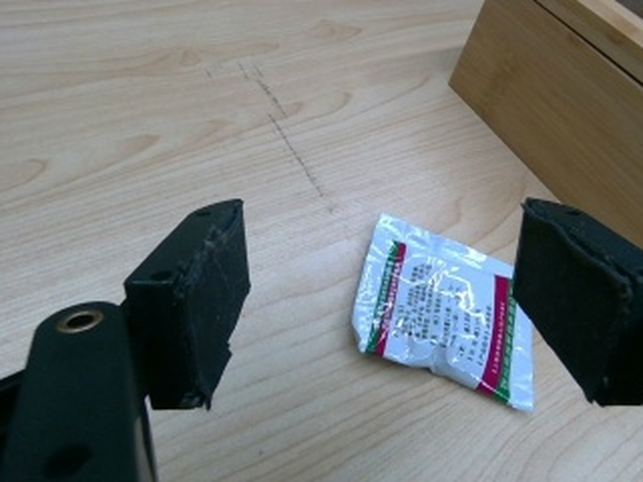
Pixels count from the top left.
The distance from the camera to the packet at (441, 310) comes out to 180mm.
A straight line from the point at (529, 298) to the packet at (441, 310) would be 84mm long.
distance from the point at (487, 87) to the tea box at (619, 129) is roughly 85mm
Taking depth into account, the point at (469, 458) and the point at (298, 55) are 246mm apart.
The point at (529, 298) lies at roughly 98mm from the camera.
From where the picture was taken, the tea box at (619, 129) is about 199mm away.
